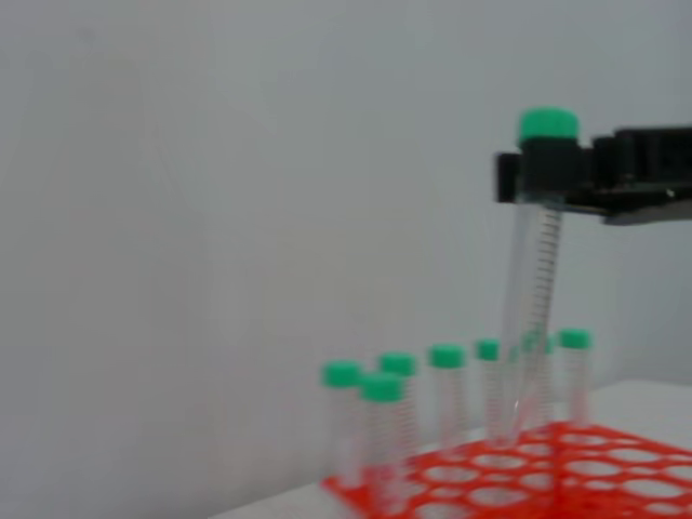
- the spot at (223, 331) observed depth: 18.2 in
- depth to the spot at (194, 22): 17.2 in
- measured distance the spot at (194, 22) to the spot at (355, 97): 5.7 in
